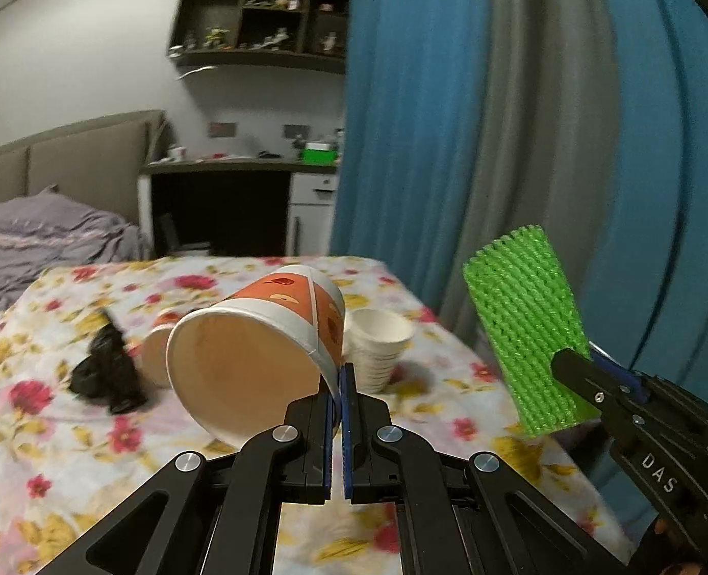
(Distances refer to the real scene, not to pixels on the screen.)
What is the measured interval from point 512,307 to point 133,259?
1.36 metres

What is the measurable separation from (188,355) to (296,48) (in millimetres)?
1764

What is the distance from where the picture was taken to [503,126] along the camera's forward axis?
46.2cm

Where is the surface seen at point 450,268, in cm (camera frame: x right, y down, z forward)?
(21.6, -4.3, 67.7)

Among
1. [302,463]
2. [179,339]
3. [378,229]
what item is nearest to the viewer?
[302,463]

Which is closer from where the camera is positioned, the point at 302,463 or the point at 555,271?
the point at 302,463

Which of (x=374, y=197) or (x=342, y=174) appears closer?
(x=374, y=197)

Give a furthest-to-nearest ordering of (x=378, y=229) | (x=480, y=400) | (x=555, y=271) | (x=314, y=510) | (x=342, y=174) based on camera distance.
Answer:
(x=342, y=174), (x=378, y=229), (x=480, y=400), (x=314, y=510), (x=555, y=271)

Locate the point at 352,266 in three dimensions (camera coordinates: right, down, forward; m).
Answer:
(-0.003, -0.044, 0.658)

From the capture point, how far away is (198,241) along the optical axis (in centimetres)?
152.7

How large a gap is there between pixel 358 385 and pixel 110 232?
4.360 ft

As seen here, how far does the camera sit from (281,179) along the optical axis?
1.34 m

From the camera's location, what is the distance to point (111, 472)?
166mm

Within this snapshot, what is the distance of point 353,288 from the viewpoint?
559 millimetres

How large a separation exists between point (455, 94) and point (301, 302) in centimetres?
68.7

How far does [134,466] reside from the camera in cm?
18.1

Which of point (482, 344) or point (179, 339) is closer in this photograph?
point (179, 339)

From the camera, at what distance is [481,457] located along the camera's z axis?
0.223ft

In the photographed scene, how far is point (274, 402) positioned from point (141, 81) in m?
2.04

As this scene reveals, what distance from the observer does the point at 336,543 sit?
168 mm

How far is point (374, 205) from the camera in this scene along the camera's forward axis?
3.481 feet

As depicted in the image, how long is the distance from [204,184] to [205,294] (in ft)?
3.90

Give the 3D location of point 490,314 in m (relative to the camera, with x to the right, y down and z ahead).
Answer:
(0.080, 0.015, 0.170)
